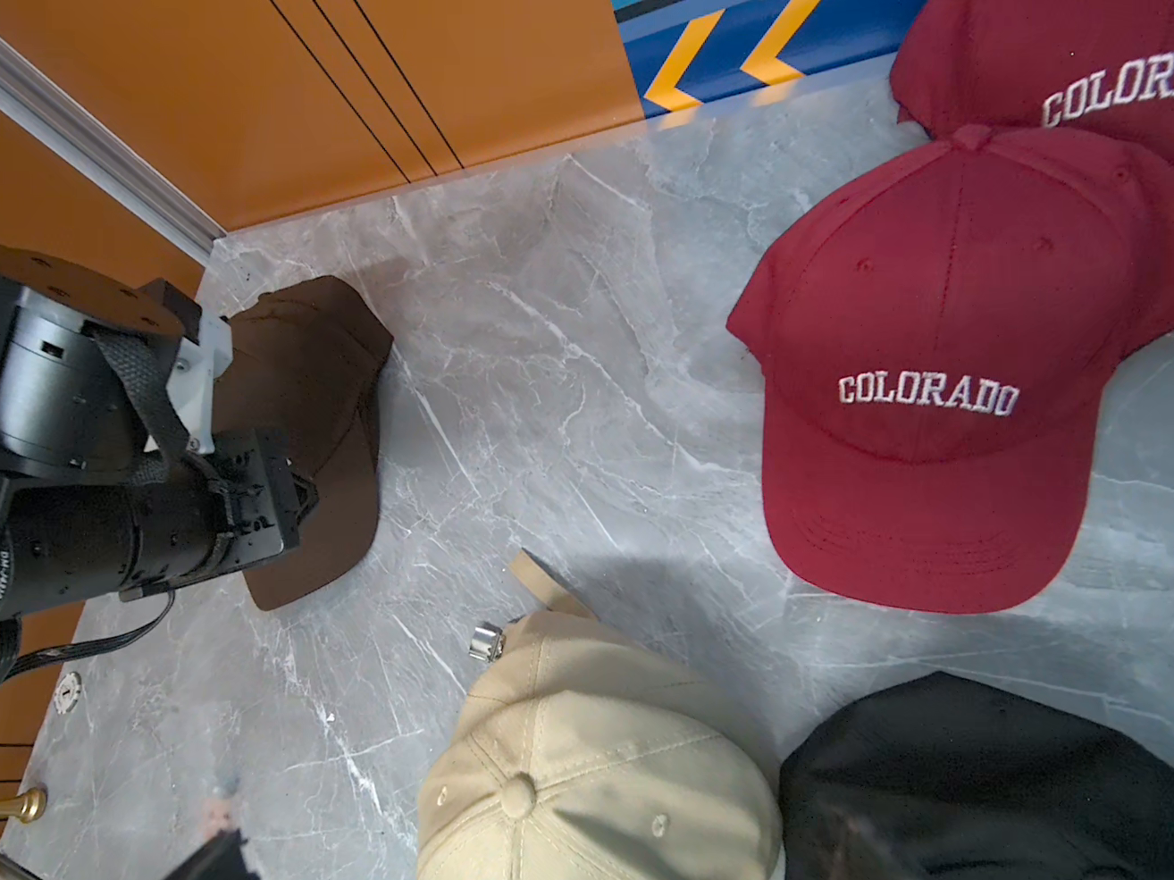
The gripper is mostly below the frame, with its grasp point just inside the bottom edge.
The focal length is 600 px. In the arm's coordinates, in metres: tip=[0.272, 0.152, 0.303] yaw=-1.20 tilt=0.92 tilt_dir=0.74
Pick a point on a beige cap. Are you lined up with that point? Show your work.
Beige cap: at (599, 817)
Going straight down, the gripper lands at: (741, 809)
Error right in the picture ≈ -0.051 m
Error up in the picture ≈ -0.003 m
Picture right, in the arm's axes = (cos(yaw), sin(yaw)) = (cos(-1.20), sin(-1.20)) = (0.362, -0.932)
Picture up, in the arm's axes = (-sin(yaw), cos(yaw)) = (0.932, 0.362)
Move = error right · picture right + error up · picture up = -0.051 · (0.362, -0.932) + (-0.003) · (0.932, 0.362) = (-0.021, 0.046) m
New position = tip + move = (0.272, 0.152) + (-0.021, 0.046) = (0.251, 0.198) m
Distance to move = √((-0.021)² + 0.046²) = 0.051 m
Lined up (within 0.02 m)? 0.051 ≥ 0.02, so no
